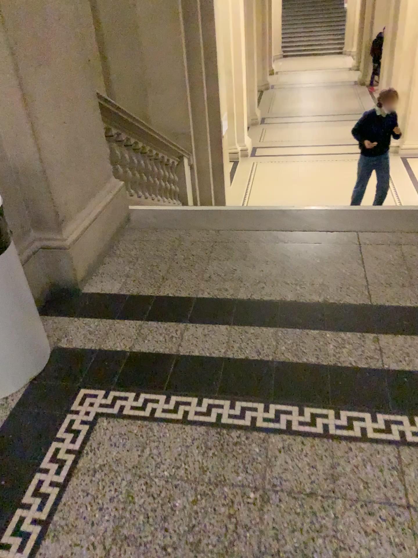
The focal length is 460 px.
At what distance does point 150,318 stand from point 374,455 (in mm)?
1082

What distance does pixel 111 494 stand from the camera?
4.56 ft

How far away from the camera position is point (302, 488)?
4.47ft

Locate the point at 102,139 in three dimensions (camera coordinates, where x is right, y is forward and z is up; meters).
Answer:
(-0.61, 2.66, 0.77)

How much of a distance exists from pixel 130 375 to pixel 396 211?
190cm

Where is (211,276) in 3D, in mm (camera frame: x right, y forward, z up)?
(16, 2355, -20)

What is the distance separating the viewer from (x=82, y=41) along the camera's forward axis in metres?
2.41

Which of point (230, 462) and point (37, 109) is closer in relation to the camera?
point (230, 462)

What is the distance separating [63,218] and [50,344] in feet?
2.03

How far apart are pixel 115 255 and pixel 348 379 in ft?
4.84

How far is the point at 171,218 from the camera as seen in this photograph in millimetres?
3004

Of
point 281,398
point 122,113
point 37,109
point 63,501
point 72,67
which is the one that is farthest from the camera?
point 122,113

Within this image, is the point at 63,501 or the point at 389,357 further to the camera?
the point at 389,357

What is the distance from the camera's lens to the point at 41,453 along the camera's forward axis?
60.2 inches

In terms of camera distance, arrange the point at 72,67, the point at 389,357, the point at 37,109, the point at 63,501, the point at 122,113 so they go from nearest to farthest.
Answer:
the point at 63,501, the point at 389,357, the point at 37,109, the point at 72,67, the point at 122,113

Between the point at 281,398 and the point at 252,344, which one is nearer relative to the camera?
the point at 281,398

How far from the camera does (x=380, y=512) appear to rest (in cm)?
128

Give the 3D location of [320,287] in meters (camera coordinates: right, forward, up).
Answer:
(0.53, 2.20, -0.07)

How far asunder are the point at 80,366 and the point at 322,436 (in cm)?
98

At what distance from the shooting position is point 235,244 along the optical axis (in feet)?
8.63

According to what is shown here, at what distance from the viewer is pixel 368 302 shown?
6.78 feet

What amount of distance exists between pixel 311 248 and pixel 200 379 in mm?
1105

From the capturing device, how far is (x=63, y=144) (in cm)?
219
